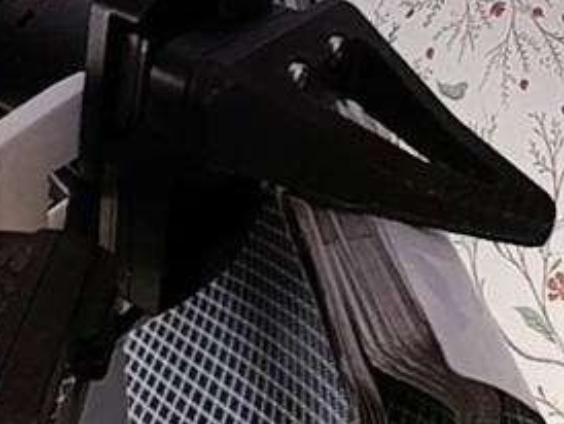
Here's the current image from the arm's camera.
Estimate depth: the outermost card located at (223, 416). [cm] ~15.3 cm
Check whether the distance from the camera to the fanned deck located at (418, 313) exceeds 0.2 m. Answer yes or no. No
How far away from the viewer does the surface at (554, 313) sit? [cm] ~33.2 cm
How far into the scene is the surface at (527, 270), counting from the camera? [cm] ~35.1 cm
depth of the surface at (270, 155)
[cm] ~13.3 cm
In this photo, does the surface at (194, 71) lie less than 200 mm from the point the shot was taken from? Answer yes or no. Yes
